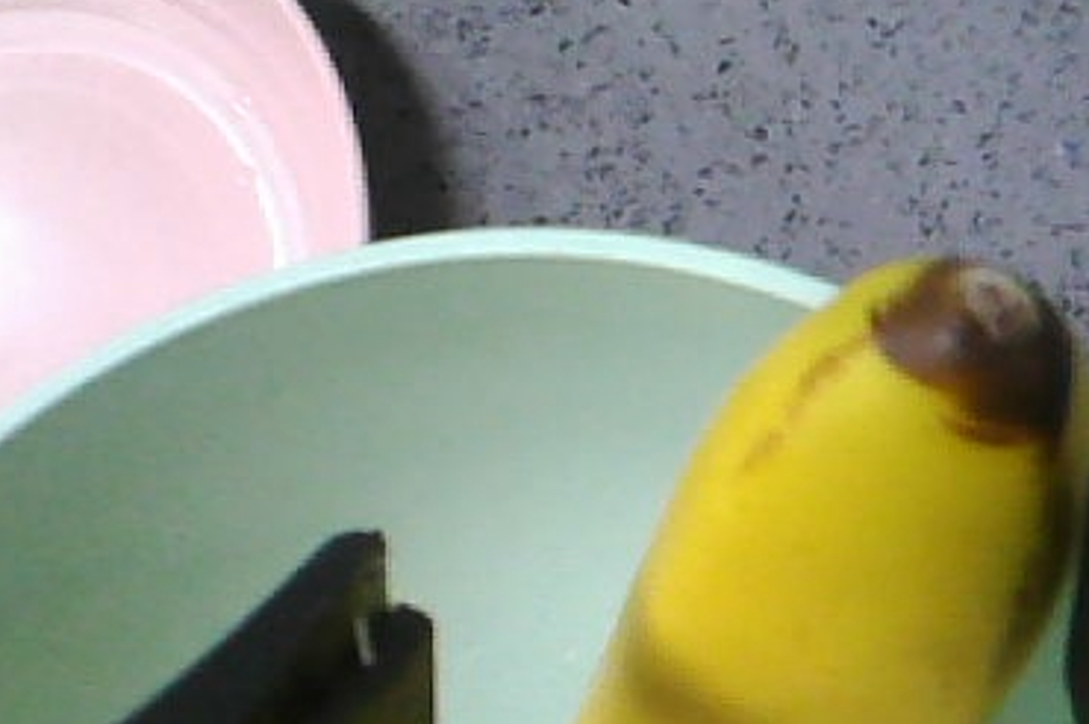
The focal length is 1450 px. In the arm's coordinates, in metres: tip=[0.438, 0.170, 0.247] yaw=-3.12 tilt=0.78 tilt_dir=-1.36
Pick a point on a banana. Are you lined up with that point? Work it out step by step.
Banana: pixel (860, 551)
Where the gripper would land, going straight down: (752, 631)
Gap right in the picture: about 0.010 m
Gap up in the picture: about 0.006 m
Picture right, in the arm's axes = (cos(yaw), sin(yaw)) = (cos(-3.12), sin(-3.12)) = (-1.000, -0.022)
Picture up, in the arm's axes = (-sin(yaw), cos(yaw)) = (0.022, -1.000)
Move = gap right * picture right + gap up * picture up = 0.010 * (-1.000, -0.022) + 0.006 * (0.022, -1.000) = (-0.010, -0.006) m
Target = tip + move = (0.438, 0.170) + (-0.010, -0.006) = (0.428, 0.164) m
Length of the move = sqrt((-0.010)^2 + (-0.006)^2) = 0.012 m
Lined up (within 0.02 m)? 0.012 < 0.02, so yes
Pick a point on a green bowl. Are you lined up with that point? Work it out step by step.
Green bowl: pixel (475, 395)
Where the gripper would land, going straight down: (752, 631)
Gap right in the picture: about -0.047 m
Gap up in the picture: about 0.041 m
Picture right, in the arm's axes = (cos(yaw), sin(yaw)) = (cos(-3.12), sin(-3.12)) = (-1.000, -0.022)
Picture up, in the arm's axes = (-sin(yaw), cos(yaw)) = (0.022, -1.000)
Move = gap right * picture right + gap up * picture up = -0.047 * (-1.000, -0.022) + 0.041 * (0.022, -1.000) = (0.048, -0.040) m
Target = tip + move = (0.438, 0.170) + (0.048, -0.040) = (0.486, 0.130) m
Length of the move = sqrt(0.048^2 + (-0.040)^2) = 0.062 m
Lined up (within 0.02 m)? 0.062 >= 0.02, so no
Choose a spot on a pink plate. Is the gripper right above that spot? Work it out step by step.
Pink plate: pixel (63, 110)
Where the gripper would land, going straight down: (752, 631)
Gap right in the picture: about -0.160 m
Gap up in the picture: about 0.125 m
Picture right, in the arm's axes = (cos(yaw), sin(yaw)) = (cos(-3.12), sin(-3.12)) = (-1.000, -0.022)
Picture up, in the arm's axes = (-sin(yaw), cos(yaw)) = (0.022, -1.000)
Move = gap right * picture right + gap up * picture up = -0.160 * (-1.000, -0.022) + 0.125 * (0.022, -1.000) = (0.163, -0.121) m
Target = tip + move = (0.438, 0.170) + (0.163, -0.121) = (0.601, 0.049) m
Length of the move = sqrt(0.163^2 + (-0.121)^2) = 0.203 m
Lined up (within 0.02 m)? 0.203 >= 0.02, so no
